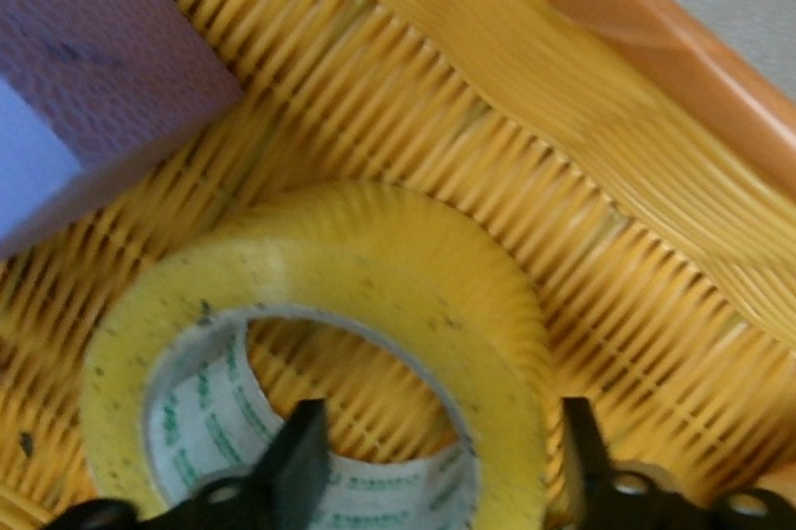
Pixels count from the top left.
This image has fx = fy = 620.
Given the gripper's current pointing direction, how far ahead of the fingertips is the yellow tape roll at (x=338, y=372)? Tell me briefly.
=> Approx. 2.5cm.
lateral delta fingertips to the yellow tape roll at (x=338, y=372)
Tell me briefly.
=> From here, 3.4cm to the left.
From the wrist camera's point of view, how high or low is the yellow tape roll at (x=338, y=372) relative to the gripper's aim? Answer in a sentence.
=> The yellow tape roll at (x=338, y=372) is 0.4cm up.
